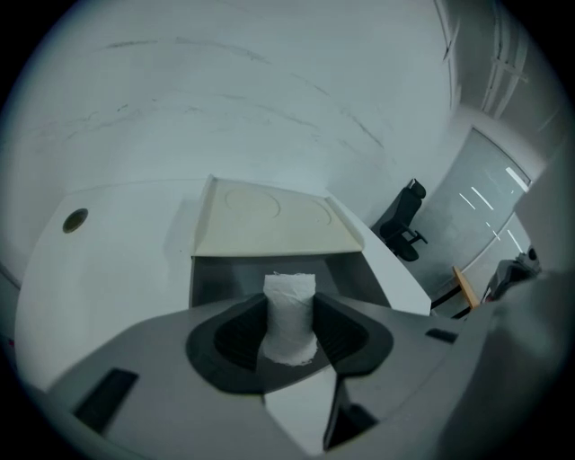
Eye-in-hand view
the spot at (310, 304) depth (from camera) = 9.4 cm
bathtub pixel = not found
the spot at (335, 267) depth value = 23.6 cm
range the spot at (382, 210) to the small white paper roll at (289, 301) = 160.6 cm
